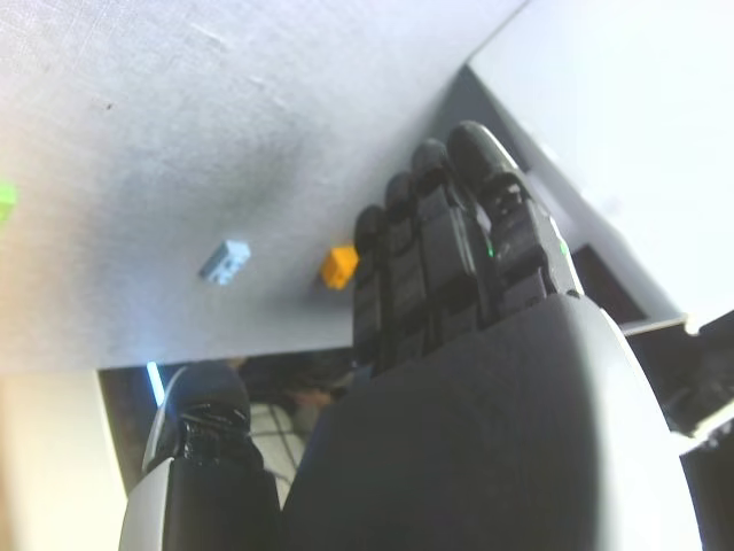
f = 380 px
<question>Work out which of the surface at (606, 202) and the surface at (147, 390) is closer to the camera.</question>
<answer>I'd say the surface at (606, 202).</answer>
<question>Work out which of the surface at (587, 147) and the surface at (45, 66) is closer to the camera.</question>
<answer>I'd say the surface at (45, 66).</answer>
<question>Work out which of the surface at (703, 168) and the surface at (12, 38) is closer to the camera.</question>
<answer>I'd say the surface at (12, 38).</answer>
<question>Let me check the distance from the surface at (147, 390) to the surface at (12, 38). Roughly is fine.</question>
<answer>Just about 533 millimeters.</answer>
<question>Could you check if the surface at (17, 87) is closer to the camera than 300 millimeters?</question>
<answer>Yes.</answer>
<question>Using depth, how far is the surface at (45, 66) from the surface at (703, 168)? Roughly is fine.</question>
<answer>The distance is about 245 millimeters.</answer>
